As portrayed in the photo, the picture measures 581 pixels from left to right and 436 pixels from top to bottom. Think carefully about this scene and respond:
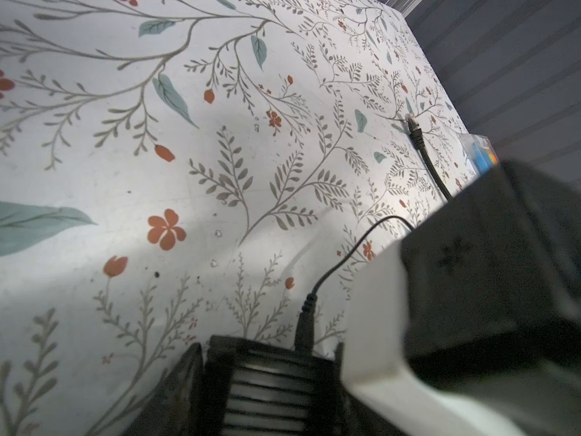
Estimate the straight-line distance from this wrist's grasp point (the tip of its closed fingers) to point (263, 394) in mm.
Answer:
13

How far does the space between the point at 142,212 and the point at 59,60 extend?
7.2 cm

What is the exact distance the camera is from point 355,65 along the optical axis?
29.4 cm

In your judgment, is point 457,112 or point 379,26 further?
point 457,112

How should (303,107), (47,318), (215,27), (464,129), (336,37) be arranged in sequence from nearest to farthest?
(47,318)
(215,27)
(303,107)
(336,37)
(464,129)

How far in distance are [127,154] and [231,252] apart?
6.3cm

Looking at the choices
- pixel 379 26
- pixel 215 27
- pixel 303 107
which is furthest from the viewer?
pixel 379 26

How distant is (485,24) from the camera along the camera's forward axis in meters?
0.491

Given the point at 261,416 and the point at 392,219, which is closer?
the point at 261,416

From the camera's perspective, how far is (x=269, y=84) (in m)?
0.183

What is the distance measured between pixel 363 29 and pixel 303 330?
0.392 meters

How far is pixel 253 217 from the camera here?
13.5 centimetres

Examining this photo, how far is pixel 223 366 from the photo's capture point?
0.272 ft

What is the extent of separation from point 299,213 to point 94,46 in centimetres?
13.4

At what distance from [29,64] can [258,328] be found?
144 mm

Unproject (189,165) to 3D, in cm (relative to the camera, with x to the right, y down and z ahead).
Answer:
(-5.2, -2.5, 12.1)

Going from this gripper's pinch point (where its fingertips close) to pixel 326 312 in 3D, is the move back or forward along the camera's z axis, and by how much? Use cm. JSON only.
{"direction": "forward", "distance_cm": 5.2}

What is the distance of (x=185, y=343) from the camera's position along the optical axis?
3.73 inches

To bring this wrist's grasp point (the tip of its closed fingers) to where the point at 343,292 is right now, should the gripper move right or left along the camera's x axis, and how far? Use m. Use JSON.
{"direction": "right", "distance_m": 0.042}

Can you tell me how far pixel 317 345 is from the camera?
0.439ft

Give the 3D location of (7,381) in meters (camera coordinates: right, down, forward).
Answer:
(-0.082, 0.044, 0.063)

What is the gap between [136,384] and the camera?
8.1cm

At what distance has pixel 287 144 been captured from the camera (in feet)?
0.568

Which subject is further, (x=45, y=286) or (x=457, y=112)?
(x=457, y=112)

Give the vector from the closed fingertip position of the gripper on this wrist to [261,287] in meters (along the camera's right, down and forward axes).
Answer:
(-0.006, -0.018, 0.030)

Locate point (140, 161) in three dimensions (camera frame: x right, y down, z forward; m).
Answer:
(-0.069, -0.024, 0.106)

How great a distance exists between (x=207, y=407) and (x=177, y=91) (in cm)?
14.1
